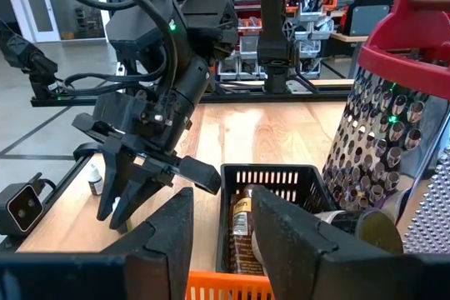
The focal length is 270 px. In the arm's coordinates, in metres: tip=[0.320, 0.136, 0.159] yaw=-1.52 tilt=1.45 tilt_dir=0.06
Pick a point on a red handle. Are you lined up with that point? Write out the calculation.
Red handle: pixel (415, 65)
Where the gripper would land, going straight down: below the picture
Gap right in the picture ≈ 0.133 m
Gap up in the picture ≈ 0.085 m
Picture right, in the arm's axes = (cos(yaw), sin(yaw)) = (cos(-1.52), sin(-1.52)) = (0.051, -0.999)
Picture up, in the arm's axes = (-sin(yaw), cos(yaw)) = (0.999, 0.051)
Move = gap right · picture right + gap up · picture up = 0.133 · (0.051, -0.999) + 0.085 · (0.999, 0.051) = (0.092, -0.129) m
Goal = tip + move = (0.320, 0.136) + (0.092, -0.129) = (0.412, 0.007) m
Distance to move = √(0.092² + (-0.129)²) = 0.158 m
Lined up (within 0.02 m)? 0.158 ≥ 0.02, so no
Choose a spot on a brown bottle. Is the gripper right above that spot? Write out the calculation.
Brown bottle: pixel (241, 217)
Where the gripper would land, going straight down: below the picture
Gap right in the picture ≈ 0.027 m
Gap up in the picture ≈ 0.130 m
Picture right, in the arm's axes = (cos(yaw), sin(yaw)) = (cos(-1.52), sin(-1.52)) = (0.051, -0.999)
Picture up, in the arm's axes = (-sin(yaw), cos(yaw)) = (0.999, 0.051)
Move = gap right · picture right + gap up · picture up = 0.027 · (0.051, -0.999) + 0.130 · (0.999, 0.051) = (0.131, -0.020) m
Goal = tip + move = (0.320, 0.136) + (0.131, -0.020) = (0.451, 0.116) m
Distance to move = √(0.131² + (-0.020)²) = 0.133 m
Lined up (within 0.02 m)? 0.133 ≥ 0.02, so no
